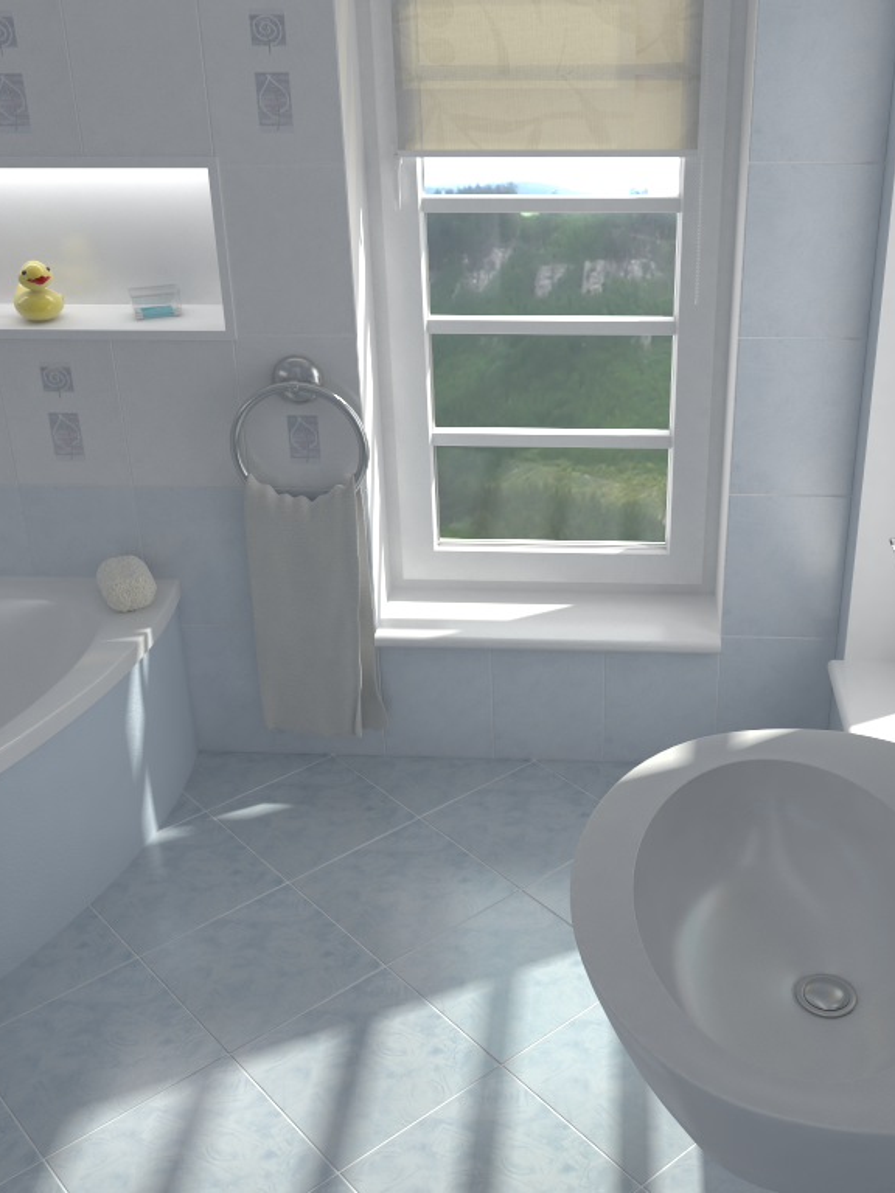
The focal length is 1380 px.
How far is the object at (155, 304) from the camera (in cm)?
287.7
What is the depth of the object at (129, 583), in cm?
293.3
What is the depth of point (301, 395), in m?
2.82
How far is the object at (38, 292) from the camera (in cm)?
284.8
